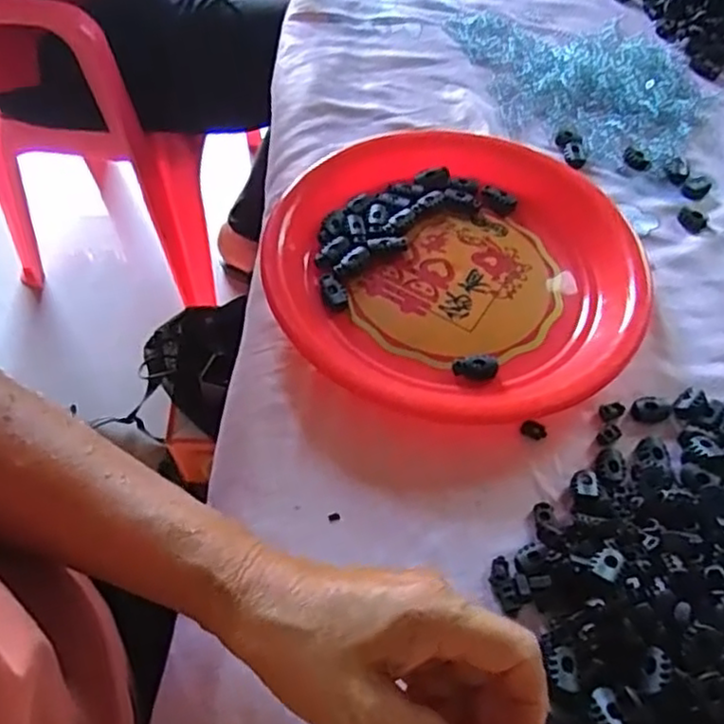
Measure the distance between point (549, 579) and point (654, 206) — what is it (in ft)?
1.05

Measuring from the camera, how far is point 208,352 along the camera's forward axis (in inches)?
32.64

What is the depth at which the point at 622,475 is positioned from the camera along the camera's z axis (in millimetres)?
401

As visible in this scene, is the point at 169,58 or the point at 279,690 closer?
the point at 279,690

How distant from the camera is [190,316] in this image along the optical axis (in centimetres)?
89.2

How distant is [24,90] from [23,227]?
12.07 inches

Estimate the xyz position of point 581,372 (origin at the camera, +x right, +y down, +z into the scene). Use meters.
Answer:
(0.135, 0.007, 0.419)

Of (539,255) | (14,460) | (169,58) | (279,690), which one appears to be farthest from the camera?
(169,58)

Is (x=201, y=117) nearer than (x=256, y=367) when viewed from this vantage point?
No

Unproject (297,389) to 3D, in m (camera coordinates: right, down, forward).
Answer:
(-0.041, 0.017, 0.430)

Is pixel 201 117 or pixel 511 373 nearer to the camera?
pixel 511 373

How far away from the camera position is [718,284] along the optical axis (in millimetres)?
493

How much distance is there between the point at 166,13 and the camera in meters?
0.74

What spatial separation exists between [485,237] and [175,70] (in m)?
0.47

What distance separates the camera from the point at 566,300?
0.47 m

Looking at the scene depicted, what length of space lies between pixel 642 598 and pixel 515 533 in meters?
0.07

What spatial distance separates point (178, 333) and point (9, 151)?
1.051ft

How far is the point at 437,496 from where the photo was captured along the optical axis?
0.40 metres

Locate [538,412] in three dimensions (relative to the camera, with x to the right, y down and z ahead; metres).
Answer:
(0.105, 0.030, 0.404)

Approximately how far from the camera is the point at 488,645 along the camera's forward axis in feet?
0.90

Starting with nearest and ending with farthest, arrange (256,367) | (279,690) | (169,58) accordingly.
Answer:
(279,690) < (256,367) < (169,58)

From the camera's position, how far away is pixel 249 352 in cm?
45.3

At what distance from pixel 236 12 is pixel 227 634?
2.300ft
